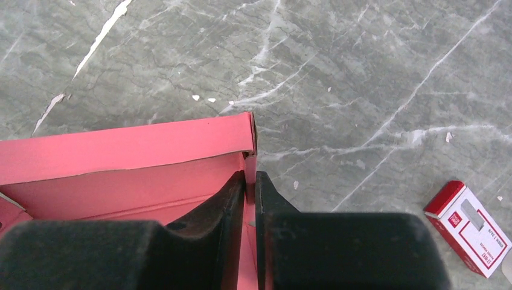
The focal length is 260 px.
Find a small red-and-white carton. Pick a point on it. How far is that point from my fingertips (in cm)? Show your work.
Where the fingertips would meet: pixel (250, 176), depth ≈ 14.9 cm
Small red-and-white carton: pixel (457, 214), depth ≈ 20.3 cm
Ahead = object depth - fingertip depth = 20.3 - 14.9 = 5.4 cm
Right of the fingertips ≈ 16.0 cm
Down from the fingertips ≈ 3.7 cm
Straight-line distance = √(ahead² + right² + down²) = √(5.4² + 16.0² + 3.7²) = 17.3 cm
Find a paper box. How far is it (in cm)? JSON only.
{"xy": [125, 190], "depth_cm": 16.2}
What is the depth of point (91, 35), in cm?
16.4
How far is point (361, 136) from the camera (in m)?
0.20
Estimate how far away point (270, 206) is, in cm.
8.9
